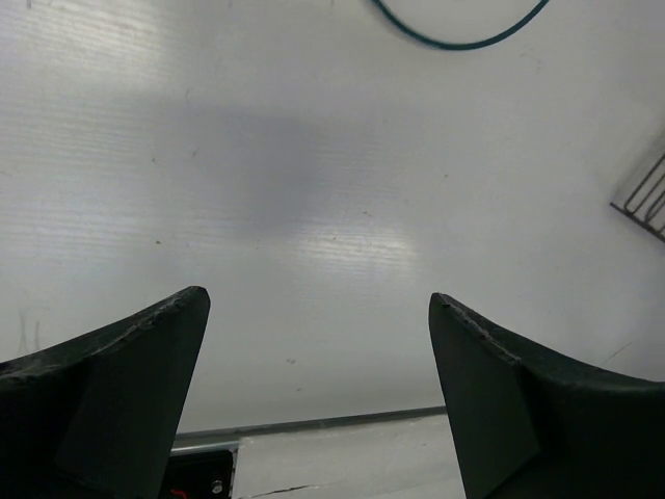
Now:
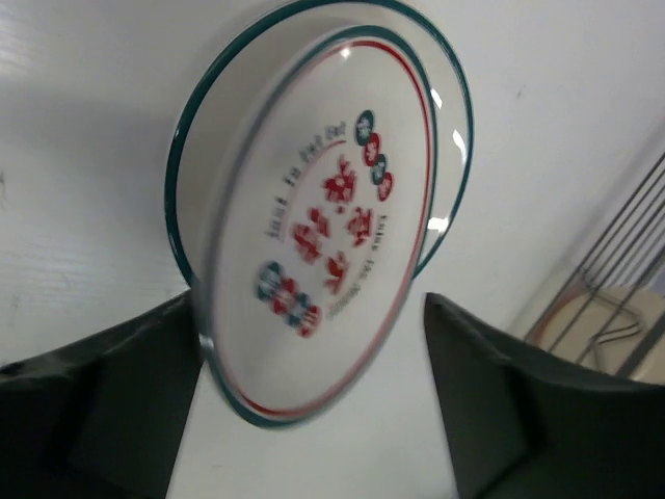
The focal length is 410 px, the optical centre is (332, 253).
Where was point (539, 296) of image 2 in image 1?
out of view
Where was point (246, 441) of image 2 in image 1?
[390, 189]
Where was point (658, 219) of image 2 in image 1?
out of view
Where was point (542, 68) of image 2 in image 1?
out of view
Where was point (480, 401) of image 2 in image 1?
on the gripper
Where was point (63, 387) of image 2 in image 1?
on the gripper
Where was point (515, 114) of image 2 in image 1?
out of view
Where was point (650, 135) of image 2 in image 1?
out of view
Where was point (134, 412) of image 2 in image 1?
on the gripper
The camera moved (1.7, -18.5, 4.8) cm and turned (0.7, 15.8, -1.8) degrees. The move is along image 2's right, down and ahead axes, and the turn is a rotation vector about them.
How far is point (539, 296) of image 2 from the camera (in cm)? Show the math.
In image 1: out of view, so can't triangulate
Depth by eye ≈ 43.3 cm
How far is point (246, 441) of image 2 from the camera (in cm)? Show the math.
In image 1: (390, 189)
Lens distortion: small
With the camera's turn undone = (390, 189) rotated by (-0.7, -15.8, 1.8) degrees = (278, 194)
Disparity in y = 194 − 441 = -247 px
Pixels from centre = 194 − 253 = -59 px
Depth = (focal length × move down − pixels from centre × move ahead) ÷ disparity = (410 × (-18.5) − (-59) × 4.8) ÷ (-247) = (-7585 − (-283.2)) ÷ (-247) = -7301.8 ÷ (-247) = 29.6 cm
